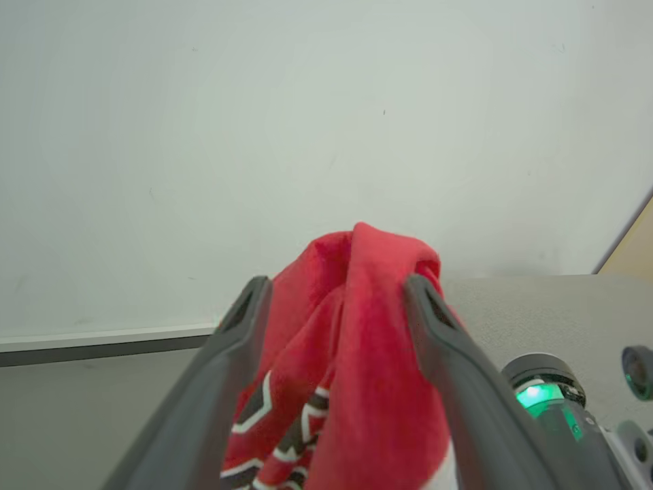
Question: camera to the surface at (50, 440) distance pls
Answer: About 54.6 cm.

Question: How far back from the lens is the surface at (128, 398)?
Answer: About 65.9 cm.

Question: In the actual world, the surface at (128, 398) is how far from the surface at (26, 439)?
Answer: About 16.9 cm.

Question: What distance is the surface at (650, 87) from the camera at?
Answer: About 93.9 cm.

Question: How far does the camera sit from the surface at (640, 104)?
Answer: About 97.0 cm.

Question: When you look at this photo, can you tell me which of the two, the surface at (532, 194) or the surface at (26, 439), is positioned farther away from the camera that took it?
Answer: The surface at (532, 194).

